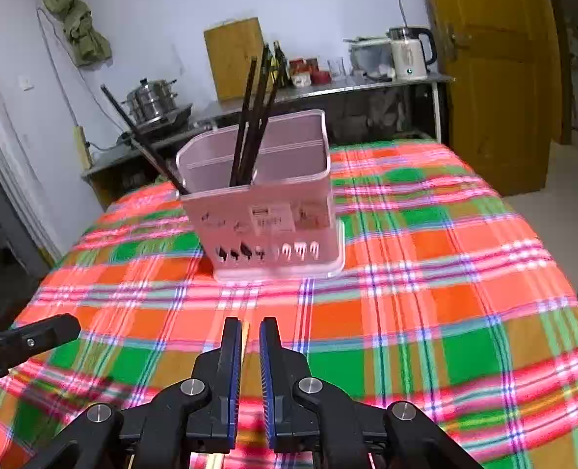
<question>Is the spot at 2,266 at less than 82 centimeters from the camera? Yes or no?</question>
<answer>no</answer>
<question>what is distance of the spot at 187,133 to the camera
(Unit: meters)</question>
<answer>Depth: 1.191 meters.</answer>
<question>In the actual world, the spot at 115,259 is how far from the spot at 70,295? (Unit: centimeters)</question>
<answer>~9.2 centimeters</answer>
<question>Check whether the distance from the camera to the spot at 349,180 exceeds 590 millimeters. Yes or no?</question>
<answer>no</answer>
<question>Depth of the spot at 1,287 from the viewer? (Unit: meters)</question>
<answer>The camera is 1.706 meters from the spot at 1,287.</answer>
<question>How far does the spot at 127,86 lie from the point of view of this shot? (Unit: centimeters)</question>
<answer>146.3 centimeters from the camera.</answer>
